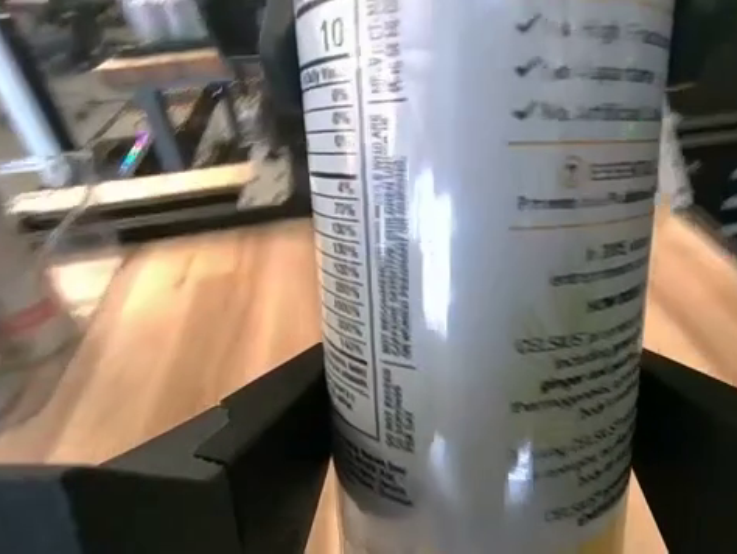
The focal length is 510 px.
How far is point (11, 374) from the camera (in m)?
0.356
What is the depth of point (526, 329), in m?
0.068
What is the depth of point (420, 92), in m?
0.063
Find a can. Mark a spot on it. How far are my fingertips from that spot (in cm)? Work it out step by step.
Where the fingertips would meet: pixel (484, 366), depth ≈ 11.0 cm
Can: pixel (484, 95), depth ≈ 6.1 cm
Ahead = object depth − fingertip depth = 6.1 − 11.0 = -4.9 cm
Right of the fingertips ≈ -0.4 cm
Down from the fingertips ≈ -4.1 cm
Straight-line distance = √(ahead² + right² + down²) = √((-4.9)² + (-0.4)² + (-4.1)²) = 6.4 cm
